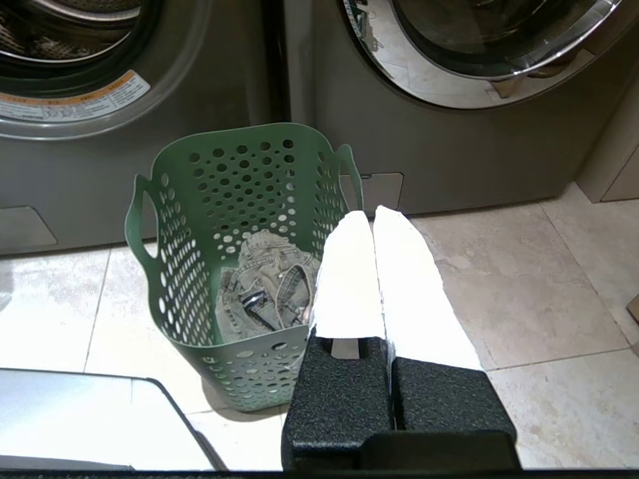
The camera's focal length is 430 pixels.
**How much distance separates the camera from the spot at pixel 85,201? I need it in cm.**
Its depth is about 84 cm.

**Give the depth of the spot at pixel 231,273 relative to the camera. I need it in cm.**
About 87 cm.

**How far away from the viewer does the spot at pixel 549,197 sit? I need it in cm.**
The spot at pixel 549,197 sits about 105 cm away.

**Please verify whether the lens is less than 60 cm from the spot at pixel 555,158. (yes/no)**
No.

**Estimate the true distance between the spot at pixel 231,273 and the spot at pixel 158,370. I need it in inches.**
I'd say 9 in.

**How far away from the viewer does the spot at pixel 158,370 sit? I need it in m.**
0.77 m.

